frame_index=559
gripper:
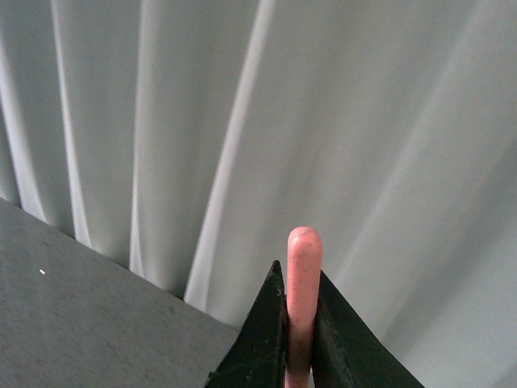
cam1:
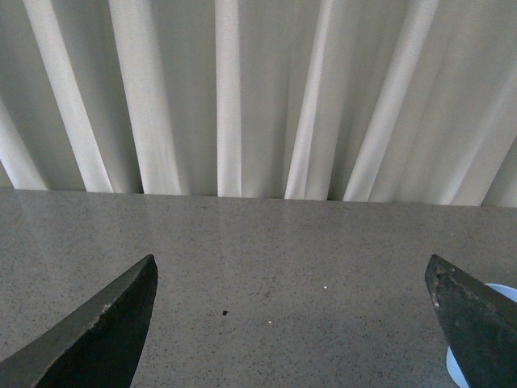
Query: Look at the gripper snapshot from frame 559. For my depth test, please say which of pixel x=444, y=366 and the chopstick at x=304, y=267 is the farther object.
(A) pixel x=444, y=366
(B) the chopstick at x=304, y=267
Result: A
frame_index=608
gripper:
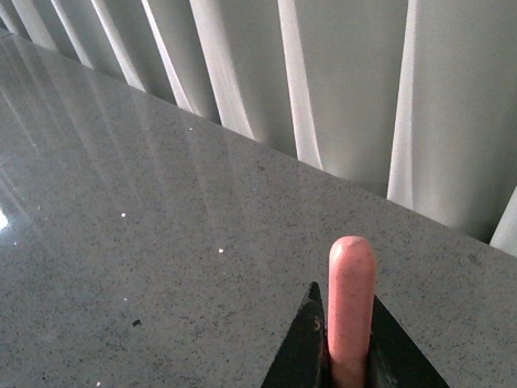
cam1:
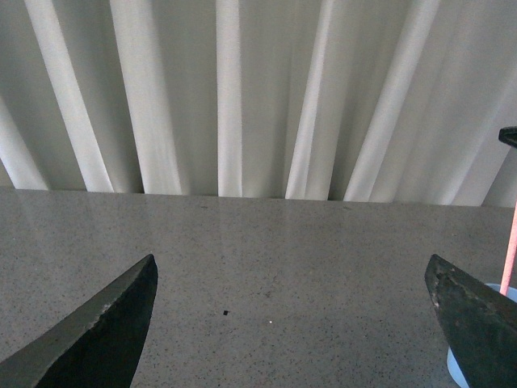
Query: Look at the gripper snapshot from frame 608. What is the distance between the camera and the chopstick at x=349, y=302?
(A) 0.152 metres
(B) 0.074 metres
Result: B
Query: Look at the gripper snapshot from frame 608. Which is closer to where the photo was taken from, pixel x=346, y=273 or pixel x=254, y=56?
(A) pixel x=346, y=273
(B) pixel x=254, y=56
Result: A
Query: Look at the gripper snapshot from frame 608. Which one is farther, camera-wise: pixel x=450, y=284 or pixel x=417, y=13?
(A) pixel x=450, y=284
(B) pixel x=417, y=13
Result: A
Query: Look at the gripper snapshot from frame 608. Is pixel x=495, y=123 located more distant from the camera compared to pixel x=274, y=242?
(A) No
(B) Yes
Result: A
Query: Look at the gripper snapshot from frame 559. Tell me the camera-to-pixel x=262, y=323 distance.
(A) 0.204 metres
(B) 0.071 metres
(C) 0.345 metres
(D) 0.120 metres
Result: B
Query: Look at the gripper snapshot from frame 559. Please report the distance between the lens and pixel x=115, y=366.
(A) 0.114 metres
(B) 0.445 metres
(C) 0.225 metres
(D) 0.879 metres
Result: B
